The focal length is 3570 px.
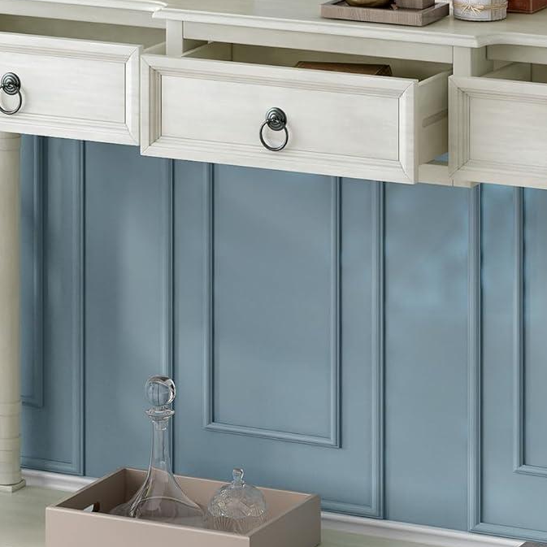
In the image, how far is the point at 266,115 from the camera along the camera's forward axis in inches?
198

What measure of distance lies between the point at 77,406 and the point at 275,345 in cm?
46

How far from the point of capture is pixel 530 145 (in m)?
4.84

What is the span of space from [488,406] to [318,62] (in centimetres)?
78

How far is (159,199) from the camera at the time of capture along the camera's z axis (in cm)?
602

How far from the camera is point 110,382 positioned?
618 cm

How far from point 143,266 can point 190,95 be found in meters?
1.00

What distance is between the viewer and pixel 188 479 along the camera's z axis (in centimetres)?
590

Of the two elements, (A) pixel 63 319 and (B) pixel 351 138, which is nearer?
(B) pixel 351 138

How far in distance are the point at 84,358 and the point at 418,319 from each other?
2.37 feet

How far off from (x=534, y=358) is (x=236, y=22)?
86 cm

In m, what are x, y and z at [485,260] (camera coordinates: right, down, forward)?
(0.34, -0.02, 5.64)

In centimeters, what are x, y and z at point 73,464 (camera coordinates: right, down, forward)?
(-35, 33, 627)

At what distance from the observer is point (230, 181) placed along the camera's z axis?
5913 millimetres

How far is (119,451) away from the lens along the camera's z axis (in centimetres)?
620

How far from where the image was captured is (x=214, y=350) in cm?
603

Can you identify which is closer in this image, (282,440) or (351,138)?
(351,138)

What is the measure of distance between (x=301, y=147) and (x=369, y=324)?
85cm

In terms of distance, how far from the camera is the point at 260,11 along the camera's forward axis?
202 inches

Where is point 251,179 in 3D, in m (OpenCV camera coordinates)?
(-0.04, -0.16, 5.88)

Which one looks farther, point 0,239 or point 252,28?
point 0,239
